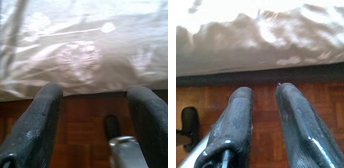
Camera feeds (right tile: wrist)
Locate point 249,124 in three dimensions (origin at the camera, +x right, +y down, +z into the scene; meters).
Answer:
(-0.005, 0.018, 0.061)

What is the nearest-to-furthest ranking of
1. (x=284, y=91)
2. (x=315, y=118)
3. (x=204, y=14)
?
(x=315, y=118), (x=284, y=91), (x=204, y=14)

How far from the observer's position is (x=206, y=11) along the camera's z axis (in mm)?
291

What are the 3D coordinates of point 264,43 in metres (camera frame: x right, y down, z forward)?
(0.010, -0.099, 0.339)

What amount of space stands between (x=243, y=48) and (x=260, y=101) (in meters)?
0.424

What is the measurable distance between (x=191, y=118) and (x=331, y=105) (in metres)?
0.738

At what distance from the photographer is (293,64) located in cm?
42.2

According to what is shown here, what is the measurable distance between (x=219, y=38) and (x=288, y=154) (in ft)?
1.000

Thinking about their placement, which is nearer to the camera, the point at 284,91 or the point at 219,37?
the point at 284,91

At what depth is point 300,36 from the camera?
33.3 cm

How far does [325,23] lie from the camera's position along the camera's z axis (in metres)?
0.324

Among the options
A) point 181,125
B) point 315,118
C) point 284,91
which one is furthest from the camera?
point 181,125

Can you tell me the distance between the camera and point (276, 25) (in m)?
0.317

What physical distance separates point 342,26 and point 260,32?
0.196m

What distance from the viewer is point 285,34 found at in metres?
0.329

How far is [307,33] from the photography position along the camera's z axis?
0.330 metres

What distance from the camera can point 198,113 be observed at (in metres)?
0.694

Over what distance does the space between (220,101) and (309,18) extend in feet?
1.815

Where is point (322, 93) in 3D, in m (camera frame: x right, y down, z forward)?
(0.352, 0.056, 0.779)

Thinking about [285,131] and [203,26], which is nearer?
[285,131]

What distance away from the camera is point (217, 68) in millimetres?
414

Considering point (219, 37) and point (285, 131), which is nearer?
point (285, 131)

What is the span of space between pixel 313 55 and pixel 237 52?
0.679ft
